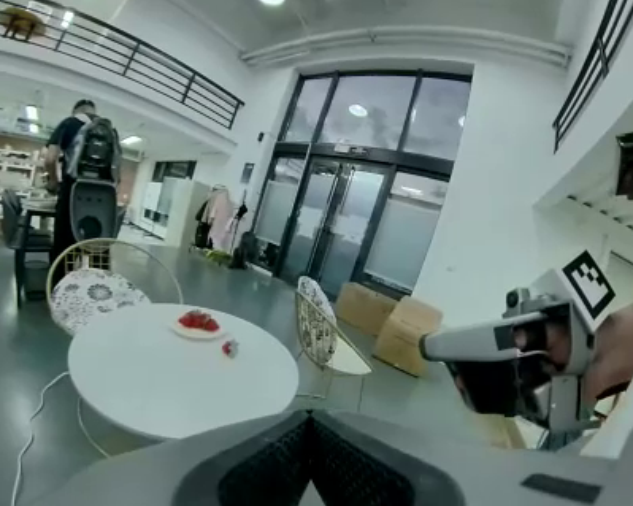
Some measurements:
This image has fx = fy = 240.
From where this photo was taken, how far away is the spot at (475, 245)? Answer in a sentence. Looking through the camera, the spot at (475, 245) is about 9.3 feet away.
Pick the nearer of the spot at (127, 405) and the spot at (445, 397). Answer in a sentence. Of the spot at (127, 405) and the spot at (445, 397), the one in front from the camera's view is the spot at (127, 405).
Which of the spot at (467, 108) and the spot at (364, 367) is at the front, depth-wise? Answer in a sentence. Of the spot at (364, 367) and the spot at (467, 108), the one nearer the lens is the spot at (364, 367).
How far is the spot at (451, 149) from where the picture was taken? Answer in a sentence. The spot at (451, 149) is at a depth of 11.1 feet.
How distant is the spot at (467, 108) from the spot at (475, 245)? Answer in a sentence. Measured point to point, the spot at (475, 245) and the spot at (467, 108) are 6.6 feet apart.
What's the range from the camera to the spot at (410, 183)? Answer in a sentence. The camera is separated from the spot at (410, 183) by 11.9 feet.
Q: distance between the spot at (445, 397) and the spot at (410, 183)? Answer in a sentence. The spot at (410, 183) lies at a distance from the spot at (445, 397) of about 9.9 feet.
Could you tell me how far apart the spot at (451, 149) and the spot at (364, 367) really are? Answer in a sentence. In the real scene, the spot at (451, 149) and the spot at (364, 367) are separated by 12.1 feet, point to point.
